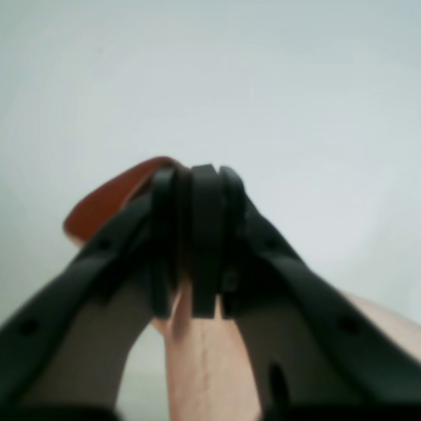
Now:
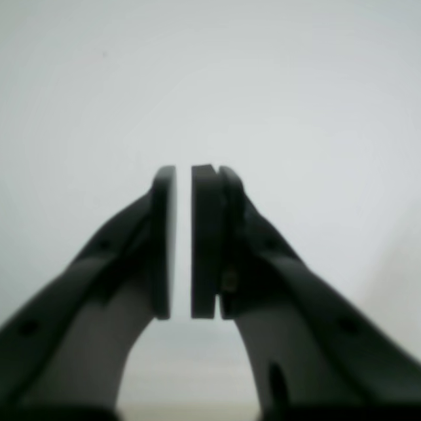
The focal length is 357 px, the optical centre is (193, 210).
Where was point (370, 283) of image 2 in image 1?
[361, 275]
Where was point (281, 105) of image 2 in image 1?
[272, 100]
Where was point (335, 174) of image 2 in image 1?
[326, 168]
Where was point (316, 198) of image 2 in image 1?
[307, 192]
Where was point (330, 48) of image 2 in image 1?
[320, 45]
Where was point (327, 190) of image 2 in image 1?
[318, 185]
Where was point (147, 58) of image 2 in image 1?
[140, 55]
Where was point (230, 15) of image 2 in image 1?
[221, 13]
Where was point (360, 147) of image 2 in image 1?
[350, 142]
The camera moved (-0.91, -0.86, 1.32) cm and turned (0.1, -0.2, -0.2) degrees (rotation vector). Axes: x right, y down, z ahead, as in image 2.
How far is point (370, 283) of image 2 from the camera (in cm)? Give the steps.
In image 1: (361, 275)
Lens distortion: small
With the camera's turn undone = (361, 275) rotated by (-0.1, 0.2, 0.2) degrees = (362, 276)
Parallax in x = 362 - 370 = -8 px, too small to triangulate
Depth by eye ≈ 70.0 cm
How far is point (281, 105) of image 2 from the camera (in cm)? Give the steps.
In image 1: (272, 100)
Lens distortion: small
With the camera's turn undone = (272, 100) rotated by (-0.1, 0.2, 0.2) degrees = (274, 101)
Parallax in x = 274 - 281 = -7 px, too small to triangulate
Depth by eye ≈ 56.5 cm
